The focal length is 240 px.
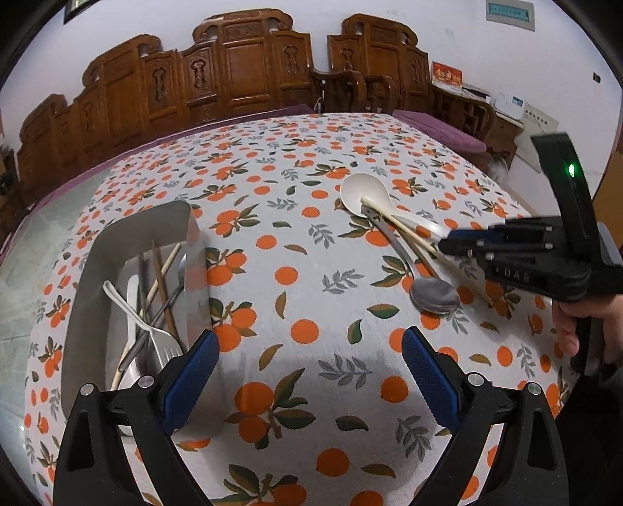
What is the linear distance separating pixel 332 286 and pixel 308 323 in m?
0.041

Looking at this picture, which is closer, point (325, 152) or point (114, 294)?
point (114, 294)

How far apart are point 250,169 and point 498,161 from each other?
1710 mm

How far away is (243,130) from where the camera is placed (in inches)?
19.80

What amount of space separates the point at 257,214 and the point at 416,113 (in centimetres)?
139.3

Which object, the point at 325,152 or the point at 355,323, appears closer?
the point at 355,323

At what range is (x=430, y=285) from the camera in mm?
194

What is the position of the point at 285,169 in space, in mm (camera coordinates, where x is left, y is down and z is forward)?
(38, -146, 346)

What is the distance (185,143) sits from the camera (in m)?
0.479

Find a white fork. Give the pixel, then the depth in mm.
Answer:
[163, 346], 142 mm

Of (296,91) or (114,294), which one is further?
(296,91)

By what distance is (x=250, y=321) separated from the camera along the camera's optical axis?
18.3cm

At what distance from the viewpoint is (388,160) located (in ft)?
1.242

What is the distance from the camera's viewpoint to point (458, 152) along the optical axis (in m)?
0.836

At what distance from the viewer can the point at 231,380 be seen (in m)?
0.151

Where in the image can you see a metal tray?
(90, 272)

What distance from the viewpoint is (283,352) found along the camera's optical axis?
0.167 meters

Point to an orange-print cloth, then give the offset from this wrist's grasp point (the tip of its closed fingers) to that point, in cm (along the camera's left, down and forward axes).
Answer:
[304,272], offset (0.6, -2.8, 8.6)

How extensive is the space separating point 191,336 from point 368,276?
0.154 m

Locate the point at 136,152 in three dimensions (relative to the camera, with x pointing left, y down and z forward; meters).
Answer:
(0.833, -0.537, 0.823)
